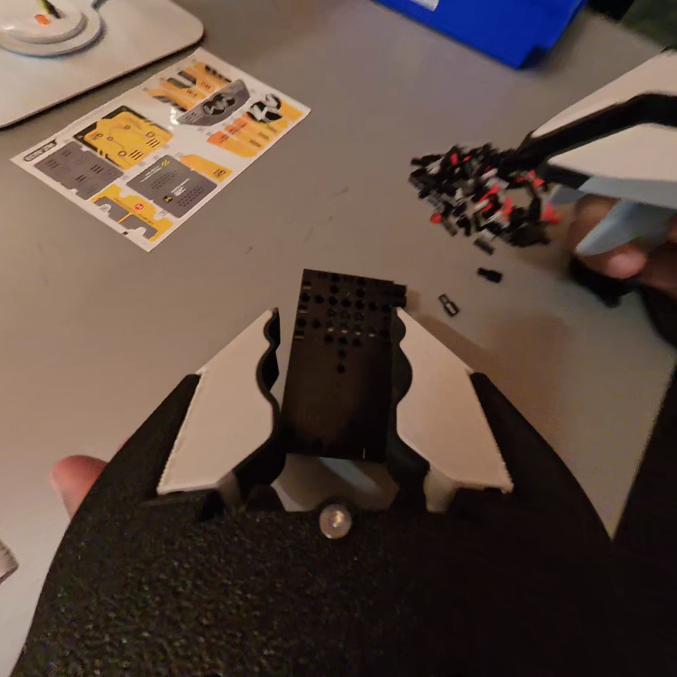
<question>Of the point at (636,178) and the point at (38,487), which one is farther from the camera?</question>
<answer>point at (38,487)</answer>
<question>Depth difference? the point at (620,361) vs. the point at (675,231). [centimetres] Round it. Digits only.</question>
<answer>8</answer>
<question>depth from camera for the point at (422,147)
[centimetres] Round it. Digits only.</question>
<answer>26</answer>
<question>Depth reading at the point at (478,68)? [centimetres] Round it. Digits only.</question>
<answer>31</answer>
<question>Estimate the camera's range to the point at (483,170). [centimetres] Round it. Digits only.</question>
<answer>25</answer>
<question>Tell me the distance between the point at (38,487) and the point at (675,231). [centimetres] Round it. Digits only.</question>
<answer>32</answer>
